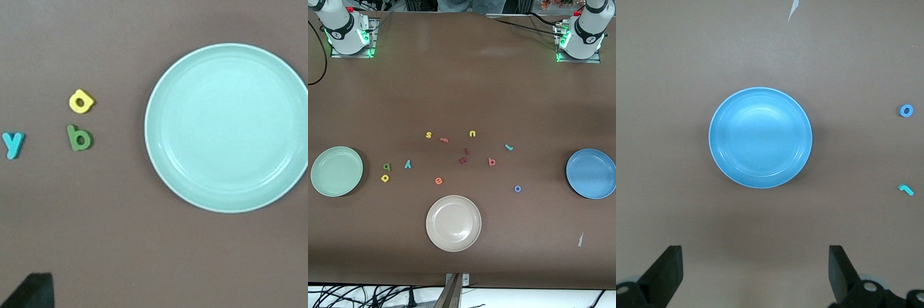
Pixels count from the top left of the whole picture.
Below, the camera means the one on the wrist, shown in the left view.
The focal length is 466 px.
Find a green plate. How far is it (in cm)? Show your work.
Location: (230, 127)
Edge pixels: (230, 43), (230, 212)
Size in the image = 212 - 43 = 169 px
Physical size ≈ 20.1 cm
Depth = focal length × physical size / size in the image = 466 × 20.1 / 169 = 55.4 cm
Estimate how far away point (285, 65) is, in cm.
52.7
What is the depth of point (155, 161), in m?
0.546
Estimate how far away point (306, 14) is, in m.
0.543
